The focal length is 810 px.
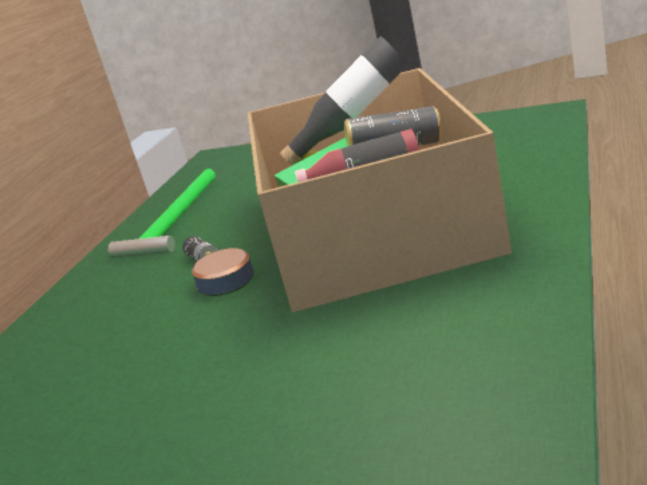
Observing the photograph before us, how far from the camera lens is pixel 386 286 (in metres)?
1.061

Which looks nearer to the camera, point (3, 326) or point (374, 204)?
point (374, 204)

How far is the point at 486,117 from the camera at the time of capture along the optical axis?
1580mm

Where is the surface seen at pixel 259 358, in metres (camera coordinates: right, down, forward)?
(-0.077, 0.139, 0.978)

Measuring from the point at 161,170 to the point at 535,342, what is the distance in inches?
87.21

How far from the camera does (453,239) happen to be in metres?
1.046

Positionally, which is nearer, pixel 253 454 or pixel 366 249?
pixel 253 454

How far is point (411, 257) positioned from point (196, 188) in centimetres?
61.3

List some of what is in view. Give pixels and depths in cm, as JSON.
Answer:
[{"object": "hammer", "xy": [162, 225], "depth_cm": 140.2}, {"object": "can", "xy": [223, 272], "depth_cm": 113.8}, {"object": "battery", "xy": [197, 248], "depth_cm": 124.7}, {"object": "bottle", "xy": [347, 98], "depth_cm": 119.5}]

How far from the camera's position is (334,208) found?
3.310ft

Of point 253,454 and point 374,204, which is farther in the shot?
point 374,204

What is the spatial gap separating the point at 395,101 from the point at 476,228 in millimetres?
402

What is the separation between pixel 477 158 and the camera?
100.5 cm

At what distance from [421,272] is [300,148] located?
29.7 cm

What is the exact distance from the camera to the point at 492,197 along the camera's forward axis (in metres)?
1.029

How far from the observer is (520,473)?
70.6cm

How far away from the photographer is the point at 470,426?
30.56 inches

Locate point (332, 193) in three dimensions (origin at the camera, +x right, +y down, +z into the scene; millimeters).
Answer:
(12, -61, 1001)
